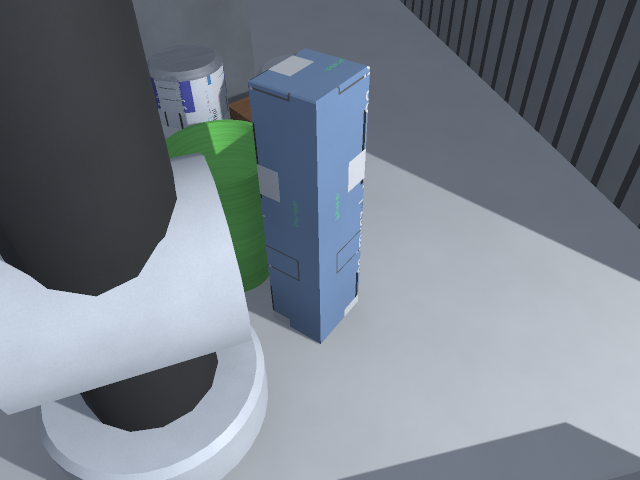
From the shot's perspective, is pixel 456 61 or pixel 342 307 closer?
pixel 342 307

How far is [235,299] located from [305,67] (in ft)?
0.391

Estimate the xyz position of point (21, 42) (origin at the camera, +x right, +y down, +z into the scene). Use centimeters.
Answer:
(-7.6, -5.0, 13.5)

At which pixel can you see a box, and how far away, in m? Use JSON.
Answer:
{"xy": [311, 184], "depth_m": 0.266}

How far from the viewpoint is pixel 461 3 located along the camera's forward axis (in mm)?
744

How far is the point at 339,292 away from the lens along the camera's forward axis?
13.45 inches

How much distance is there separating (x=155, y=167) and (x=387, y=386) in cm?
20.4

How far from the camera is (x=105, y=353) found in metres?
0.209

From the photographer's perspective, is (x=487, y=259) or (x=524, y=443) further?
(x=487, y=259)

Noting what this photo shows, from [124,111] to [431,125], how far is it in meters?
0.434

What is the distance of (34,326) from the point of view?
0.640 ft

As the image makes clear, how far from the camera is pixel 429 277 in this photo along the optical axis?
39.4 cm

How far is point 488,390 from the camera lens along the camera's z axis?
0.324 m

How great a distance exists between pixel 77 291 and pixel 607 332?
325mm

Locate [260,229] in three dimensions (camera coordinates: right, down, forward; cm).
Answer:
(-3.9, -0.7, 35.0)

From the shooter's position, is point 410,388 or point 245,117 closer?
point 410,388

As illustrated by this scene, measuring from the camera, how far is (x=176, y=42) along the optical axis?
0.503 m

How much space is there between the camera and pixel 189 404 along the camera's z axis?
273 millimetres
